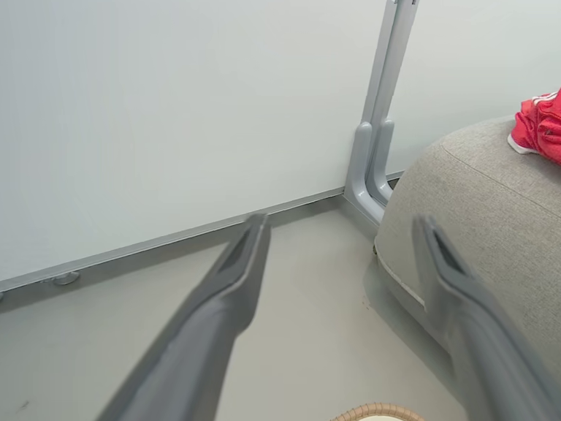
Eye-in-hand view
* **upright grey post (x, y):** (385, 87)
